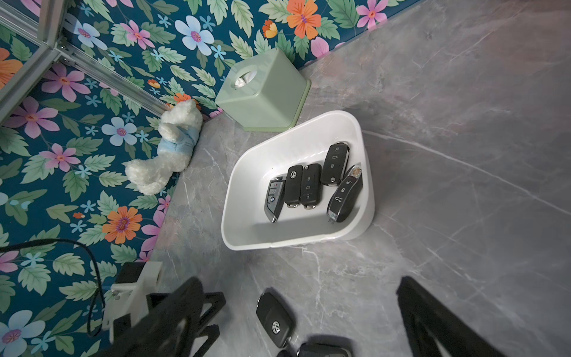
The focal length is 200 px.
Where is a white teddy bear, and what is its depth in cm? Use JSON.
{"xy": [149, 172], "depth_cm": 55.2}
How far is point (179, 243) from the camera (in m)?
0.51
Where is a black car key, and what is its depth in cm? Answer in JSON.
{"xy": [337, 154], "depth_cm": 29.9}
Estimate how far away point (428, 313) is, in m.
0.07
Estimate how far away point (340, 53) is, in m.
0.41
